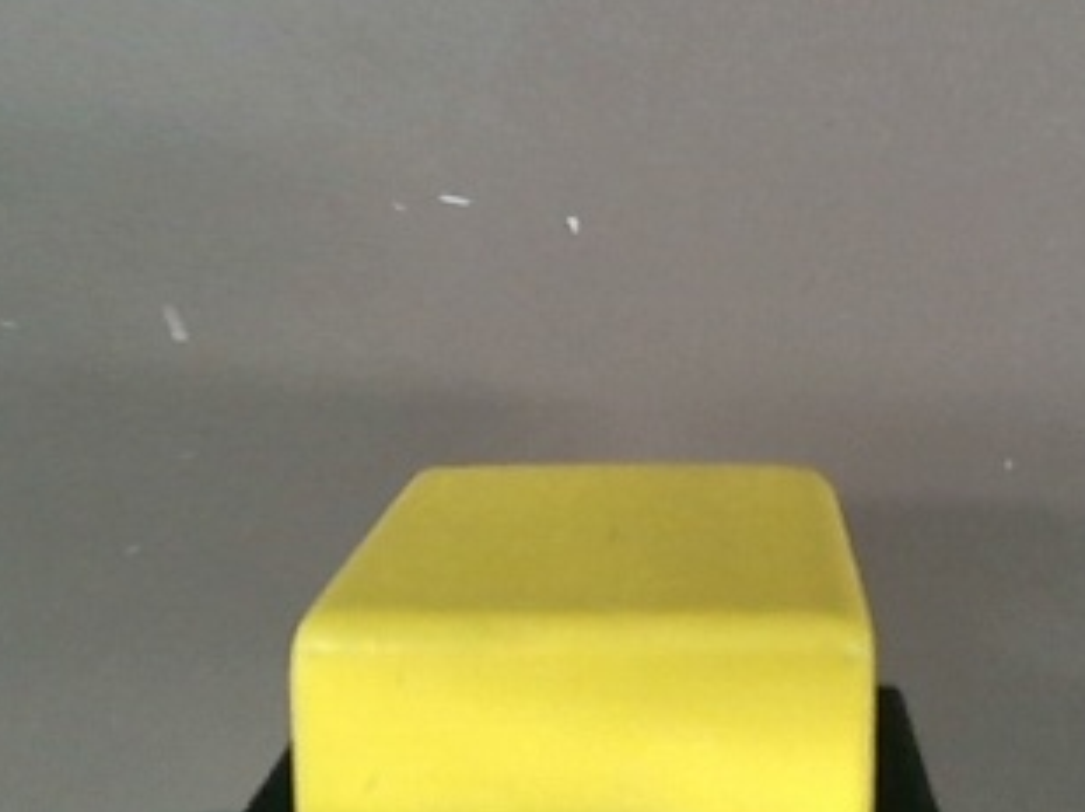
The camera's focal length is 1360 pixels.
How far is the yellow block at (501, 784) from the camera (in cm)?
11.8
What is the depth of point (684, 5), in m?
0.22
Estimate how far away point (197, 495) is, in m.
0.23
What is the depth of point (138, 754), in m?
0.24
